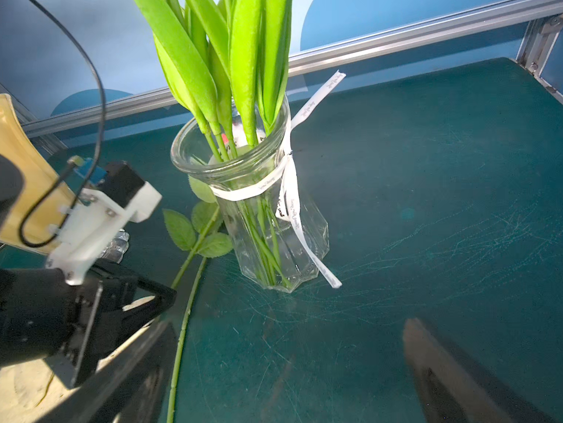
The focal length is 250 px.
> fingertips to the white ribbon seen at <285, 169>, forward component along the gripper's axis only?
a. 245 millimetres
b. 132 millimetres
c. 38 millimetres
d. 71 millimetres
b.
